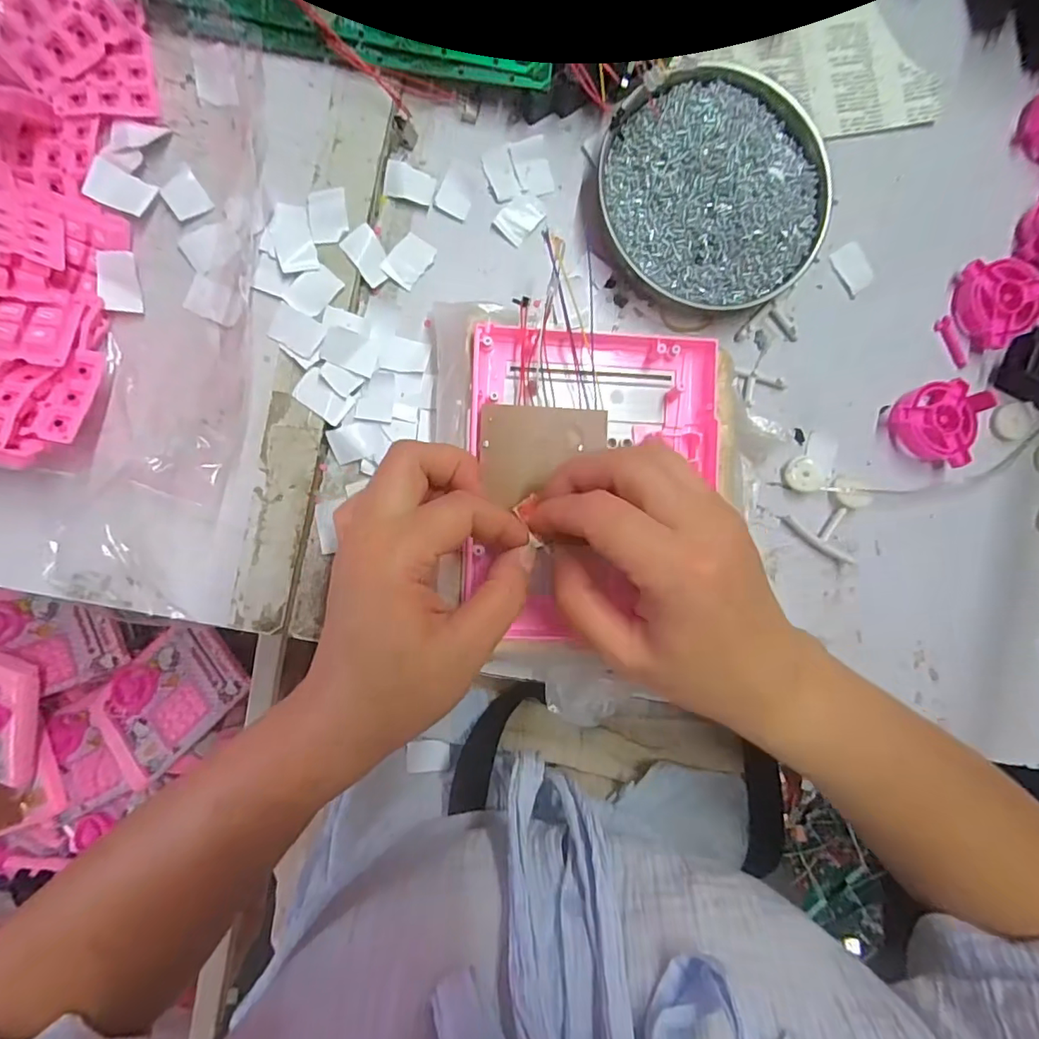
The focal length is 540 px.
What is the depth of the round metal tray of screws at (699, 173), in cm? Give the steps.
Opposite edges: (715, 63), (713, 314)
Physical size ≈ 14.8 cm
Size in the image = √((715 - 713)² + (314 - 63)²) = 251 px
Distance from the camera = focal length · physical size / size in the image = 540 · 14.8 / 251 = 31.8 cm
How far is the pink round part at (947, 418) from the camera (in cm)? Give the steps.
Opposite edges: (882, 415), (972, 456)
Physical size ≈ 6.1 cm
Size in the image = √((972 - 882)² + (456 - 415)²) = 99 px
Distance from the camera = focal length · physical size / size in the image = 540 · 6.1 / 99 = 33.3 cm
